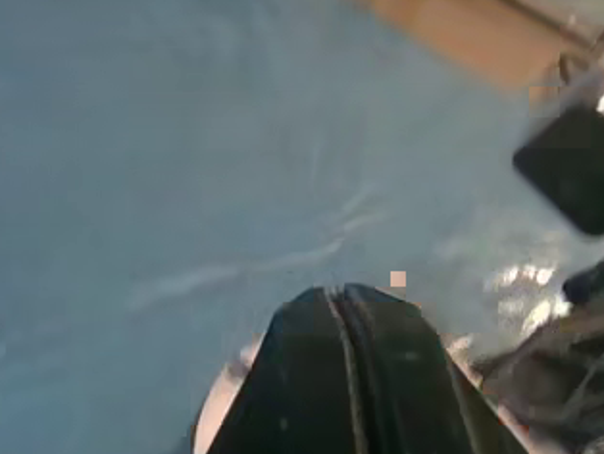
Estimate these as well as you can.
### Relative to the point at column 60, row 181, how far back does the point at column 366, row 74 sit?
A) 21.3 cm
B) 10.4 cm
A) 21.3 cm

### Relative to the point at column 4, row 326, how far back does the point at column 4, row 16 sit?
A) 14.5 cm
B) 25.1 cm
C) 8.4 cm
A) 14.5 cm

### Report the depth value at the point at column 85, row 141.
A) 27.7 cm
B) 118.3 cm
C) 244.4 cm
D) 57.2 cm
A) 27.7 cm

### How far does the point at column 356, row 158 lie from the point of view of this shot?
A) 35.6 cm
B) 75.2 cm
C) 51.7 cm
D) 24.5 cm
A) 35.6 cm

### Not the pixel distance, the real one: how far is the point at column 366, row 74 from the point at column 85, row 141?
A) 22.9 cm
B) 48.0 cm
A) 22.9 cm

